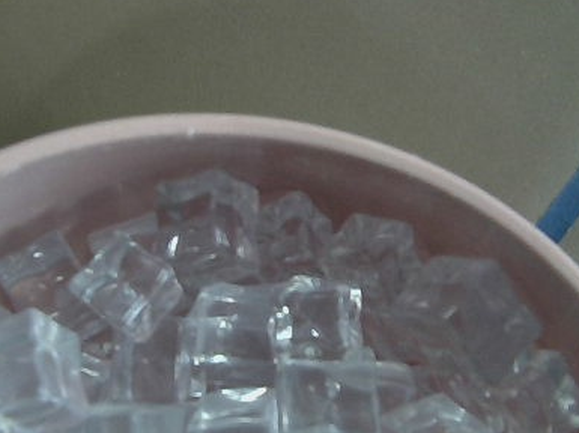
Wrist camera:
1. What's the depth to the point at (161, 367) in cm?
17.3 centimetres
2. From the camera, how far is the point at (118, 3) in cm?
21.2 centimetres
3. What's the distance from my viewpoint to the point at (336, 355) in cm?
17.0 centimetres
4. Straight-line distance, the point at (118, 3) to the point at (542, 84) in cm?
13.5 centimetres
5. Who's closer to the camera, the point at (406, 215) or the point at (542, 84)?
the point at (406, 215)
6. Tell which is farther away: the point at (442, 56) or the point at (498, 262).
the point at (442, 56)
